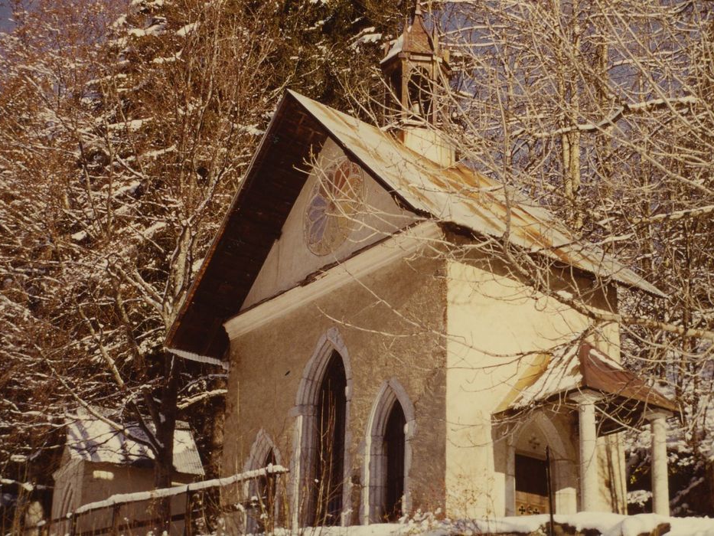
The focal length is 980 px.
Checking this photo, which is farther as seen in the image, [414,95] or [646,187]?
[414,95]

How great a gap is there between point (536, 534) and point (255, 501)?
3772 millimetres

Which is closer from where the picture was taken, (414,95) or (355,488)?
(355,488)

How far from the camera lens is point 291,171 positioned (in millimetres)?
15409

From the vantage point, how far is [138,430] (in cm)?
2084

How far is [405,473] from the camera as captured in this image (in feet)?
40.1

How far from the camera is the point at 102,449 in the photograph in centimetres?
1933

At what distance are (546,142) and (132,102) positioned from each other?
11997mm

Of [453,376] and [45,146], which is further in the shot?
[45,146]

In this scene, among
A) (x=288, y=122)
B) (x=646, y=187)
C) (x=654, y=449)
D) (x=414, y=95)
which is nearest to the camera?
(x=646, y=187)

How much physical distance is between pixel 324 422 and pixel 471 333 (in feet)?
9.63

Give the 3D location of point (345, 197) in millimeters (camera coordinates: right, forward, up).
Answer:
(-168, 14369, 1036)

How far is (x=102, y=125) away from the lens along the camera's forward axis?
18655 millimetres

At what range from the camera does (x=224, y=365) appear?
1672 cm

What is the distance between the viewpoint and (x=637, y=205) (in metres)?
8.97

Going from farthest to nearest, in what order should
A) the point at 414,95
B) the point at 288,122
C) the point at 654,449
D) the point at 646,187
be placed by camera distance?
the point at 414,95 > the point at 288,122 > the point at 654,449 > the point at 646,187

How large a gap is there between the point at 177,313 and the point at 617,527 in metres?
8.63

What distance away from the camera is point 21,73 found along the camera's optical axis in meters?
19.8

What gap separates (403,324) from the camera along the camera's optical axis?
12.9 m

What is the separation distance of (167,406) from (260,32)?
37.0ft

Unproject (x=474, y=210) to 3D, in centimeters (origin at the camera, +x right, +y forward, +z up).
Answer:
(159, 1331, 77)

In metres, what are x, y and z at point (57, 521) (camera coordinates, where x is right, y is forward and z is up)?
(-3.95, 13.00, -3.34)

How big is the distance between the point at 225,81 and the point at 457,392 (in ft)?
31.8
